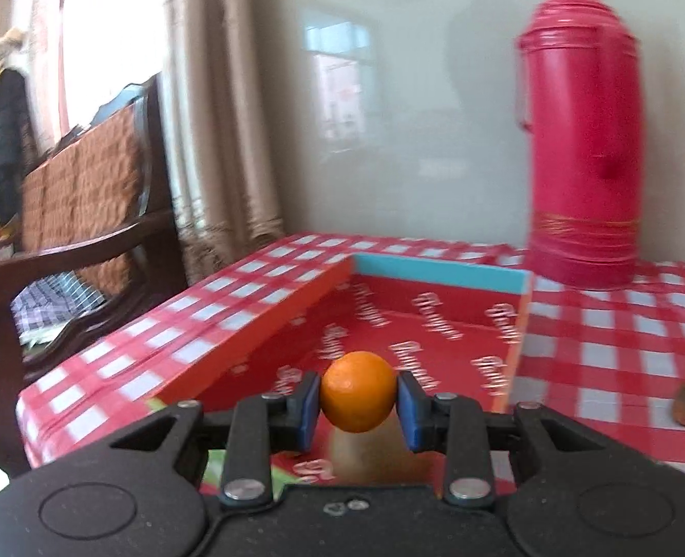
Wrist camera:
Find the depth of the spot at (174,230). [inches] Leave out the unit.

29

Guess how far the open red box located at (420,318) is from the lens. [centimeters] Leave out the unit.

34

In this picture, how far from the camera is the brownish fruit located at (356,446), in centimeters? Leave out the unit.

16

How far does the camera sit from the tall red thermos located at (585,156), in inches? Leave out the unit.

12

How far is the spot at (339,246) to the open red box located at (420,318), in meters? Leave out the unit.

0.26

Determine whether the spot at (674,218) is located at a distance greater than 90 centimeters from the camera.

No

